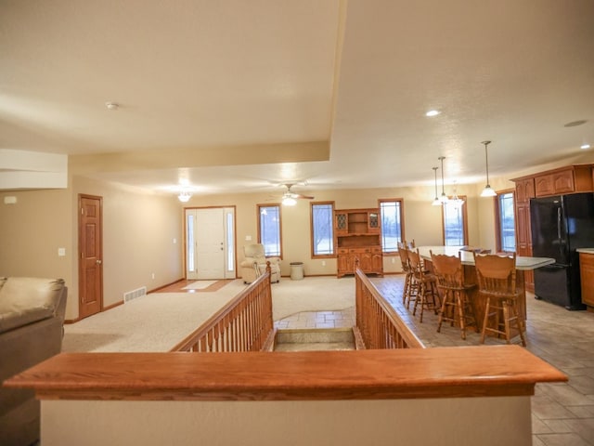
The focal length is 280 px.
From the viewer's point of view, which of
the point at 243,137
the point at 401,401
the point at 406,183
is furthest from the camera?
the point at 406,183

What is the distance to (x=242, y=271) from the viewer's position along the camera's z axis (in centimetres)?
743

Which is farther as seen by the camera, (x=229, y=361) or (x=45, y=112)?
(x=45, y=112)

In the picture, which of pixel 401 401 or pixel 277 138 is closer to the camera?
pixel 401 401

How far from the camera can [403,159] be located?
4574mm

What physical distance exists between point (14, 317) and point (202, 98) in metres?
2.25

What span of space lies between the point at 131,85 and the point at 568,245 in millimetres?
6242

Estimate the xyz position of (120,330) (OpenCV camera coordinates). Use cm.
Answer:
(-265, 161, 426)

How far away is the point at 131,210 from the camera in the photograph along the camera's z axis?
6195 mm

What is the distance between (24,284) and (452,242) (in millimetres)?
8770

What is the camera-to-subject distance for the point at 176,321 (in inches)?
181

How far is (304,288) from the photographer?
21.9 feet

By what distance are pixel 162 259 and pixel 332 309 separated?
4775 mm

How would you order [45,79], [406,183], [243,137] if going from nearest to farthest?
[45,79]
[243,137]
[406,183]

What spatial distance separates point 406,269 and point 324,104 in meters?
3.39

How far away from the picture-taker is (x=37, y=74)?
2221 mm

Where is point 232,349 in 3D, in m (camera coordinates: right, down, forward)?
(-0.57, 1.11, 2.49)

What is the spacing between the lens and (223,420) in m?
0.80

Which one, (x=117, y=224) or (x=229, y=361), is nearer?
(x=229, y=361)

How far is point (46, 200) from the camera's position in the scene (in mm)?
4625

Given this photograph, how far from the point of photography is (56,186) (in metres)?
4.54

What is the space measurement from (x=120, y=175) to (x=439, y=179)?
6.81 m

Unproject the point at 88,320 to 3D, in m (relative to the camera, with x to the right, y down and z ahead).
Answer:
(-3.47, 1.61, 4.73)
